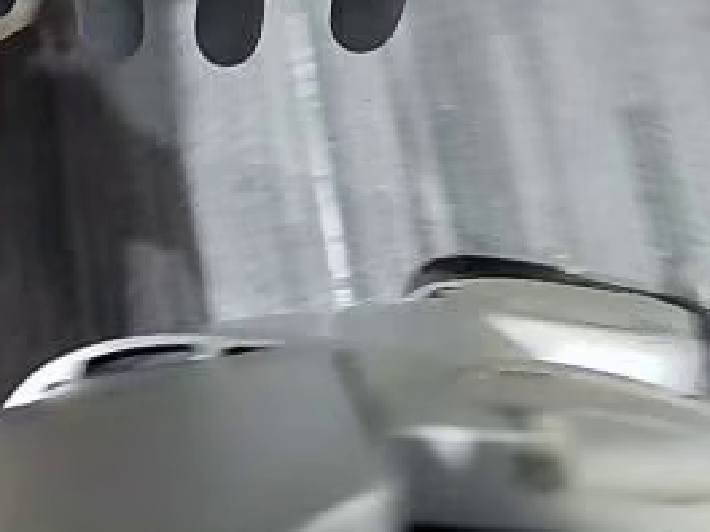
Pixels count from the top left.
I want the one farther from the camera, the point at (657, 213) or the point at (25, 474).
point at (657, 213)
I need the actual distance from the point at (598, 122) to the point at (25, 474), not the on-screen one. Report lengths in cm. A rough figure will do. Number only.
52
Any idea how far the point at (246, 36) is from the point at (471, 369) in cm? A rough figure will do. Number only.
8
Roughly how far is the point at (657, 213) from the point at (246, 106) in the actual scene in cm? A rough figure will do. Number only.
31
So how far away from us is the point at (471, 369) in this picture in cm? A rough figure will do. Number only.
16
What distance separates the point at (625, 100) from the camera in cm? A rough figure will do. Number only.
57
Tell me the distance between the camera and the point at (246, 106). Report lengths in cm. A rough figure will do. Number only.
66
